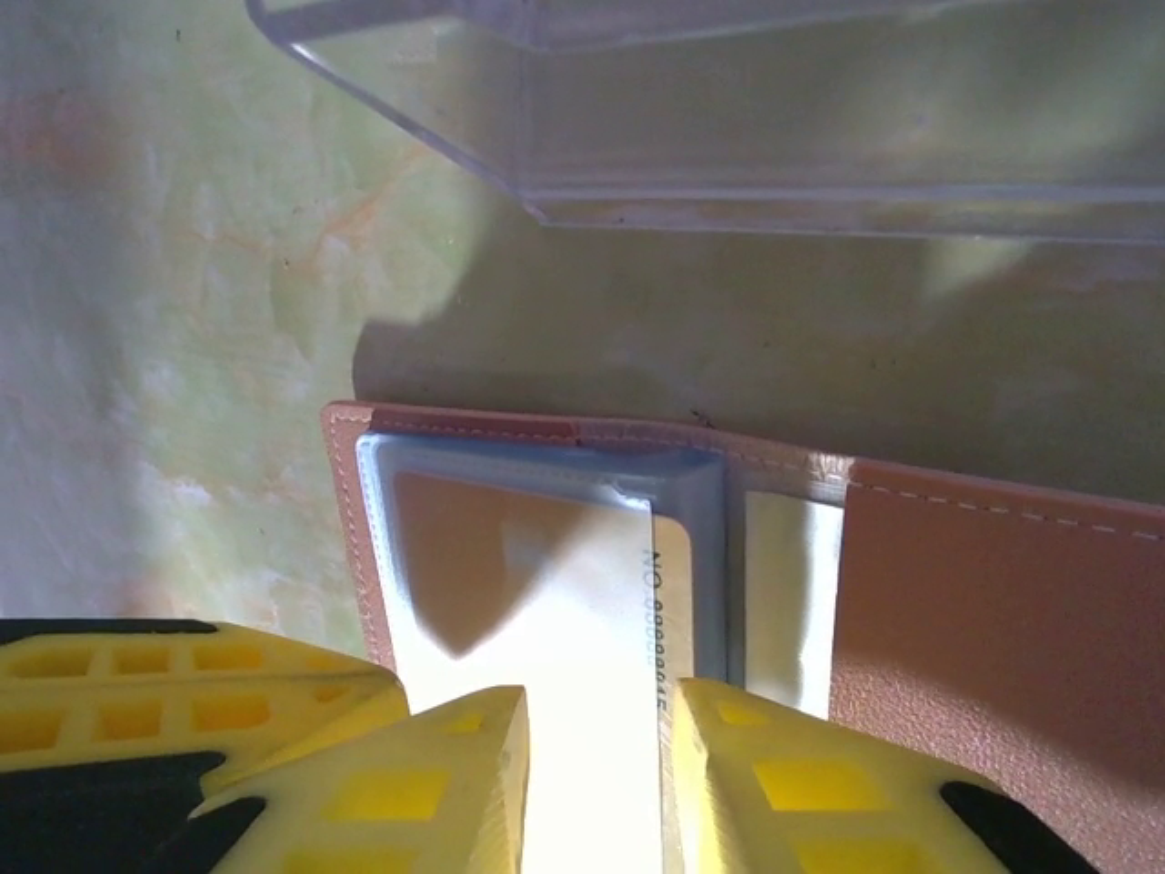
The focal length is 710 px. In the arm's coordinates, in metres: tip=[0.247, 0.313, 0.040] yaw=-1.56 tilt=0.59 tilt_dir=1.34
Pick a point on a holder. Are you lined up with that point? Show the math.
Holder: pixel (1002, 621)
Spot straight below the gripper: (638, 675)
Error right in the image ≈ 0.042 m
Error up in the image ≈ 0.015 m
Image right, in the arm's axes = (cos(yaw), sin(yaw)) = (cos(-1.56), sin(-1.56)) = (0.011, -1.000)
Image up, in the arm's axes = (-sin(yaw), cos(yaw)) = (1.000, 0.011)
Move = error right · image right + error up · image up = 0.042 · (0.011, -1.000) + 0.015 · (1.000, 0.011) = (0.015, -0.042) m
New position = tip + move = (0.247, 0.313) + (0.015, -0.042) = (0.262, 0.271) m
Distance to move = √(0.015² + (-0.042)²) = 0.045 m
Lined up (within 0.02 m)? 0.045 ≥ 0.02, so no
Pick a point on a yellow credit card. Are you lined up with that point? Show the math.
Yellow credit card: pixel (565, 630)
Spot straight below the gripper: (638, 675)
Error right in the image ≈ -0.013 m
Error up in the image ≈ 0.004 m
Image right, in the arm's axes = (cos(yaw), sin(yaw)) = (cos(-1.56), sin(-1.56)) = (0.011, -1.000)
Image up, in the arm's axes = (-sin(yaw), cos(yaw)) = (1.000, 0.011)
Move = error right · image right + error up · image up = -0.013 · (0.011, -1.000) + 0.004 · (1.000, 0.011) = (0.004, 0.013) m
New position = tip + move = (0.247, 0.313) + (0.004, 0.013) = (0.251, 0.326) m
Distance to move = √(0.004² + 0.013²) = 0.014 m
Lined up (within 0.02 m)? 0.014 < 0.02, so yes
